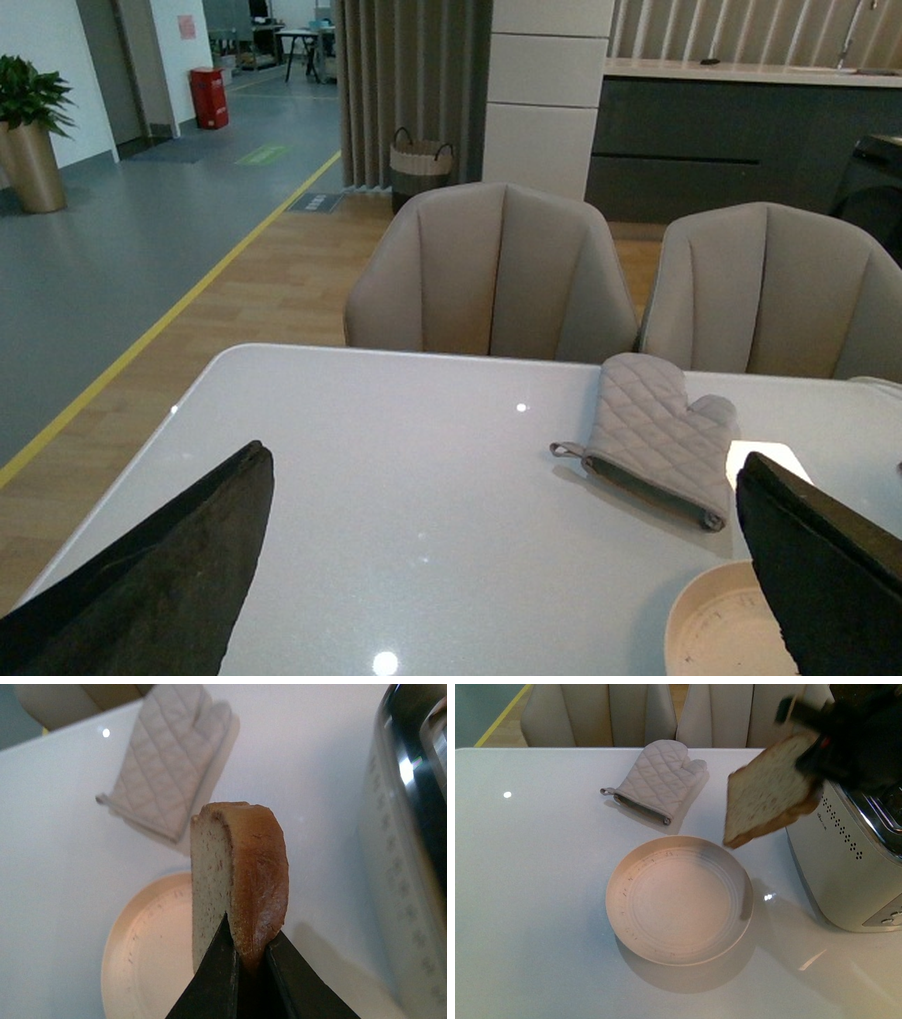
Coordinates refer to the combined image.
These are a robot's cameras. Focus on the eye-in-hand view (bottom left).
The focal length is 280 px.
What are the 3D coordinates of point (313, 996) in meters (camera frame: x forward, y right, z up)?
(0.061, 0.020, -0.032)

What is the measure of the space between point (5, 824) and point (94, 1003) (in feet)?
1.355

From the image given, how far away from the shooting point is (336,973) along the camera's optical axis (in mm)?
284

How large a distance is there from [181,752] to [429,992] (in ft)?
1.261

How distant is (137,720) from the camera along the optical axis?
0.461 m

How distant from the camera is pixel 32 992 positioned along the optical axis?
409 millimetres

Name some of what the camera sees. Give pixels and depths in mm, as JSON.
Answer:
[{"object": "silver dotted toaster", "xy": [412, 824], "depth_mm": 130}, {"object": "bread", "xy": [238, 873], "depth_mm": 78}]

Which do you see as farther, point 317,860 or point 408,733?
point 317,860

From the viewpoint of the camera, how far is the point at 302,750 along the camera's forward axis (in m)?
0.374

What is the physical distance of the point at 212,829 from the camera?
0.106m

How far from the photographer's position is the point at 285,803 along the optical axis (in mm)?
360

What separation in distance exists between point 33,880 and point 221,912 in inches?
19.81

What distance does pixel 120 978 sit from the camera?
1.123 feet

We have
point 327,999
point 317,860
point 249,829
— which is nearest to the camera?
point 327,999

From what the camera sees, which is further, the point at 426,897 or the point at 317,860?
the point at 317,860

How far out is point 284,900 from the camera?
0.081 metres

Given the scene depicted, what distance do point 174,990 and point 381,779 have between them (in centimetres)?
30.3

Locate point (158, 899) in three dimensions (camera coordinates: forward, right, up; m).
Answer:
(0.361, -0.085, -0.059)
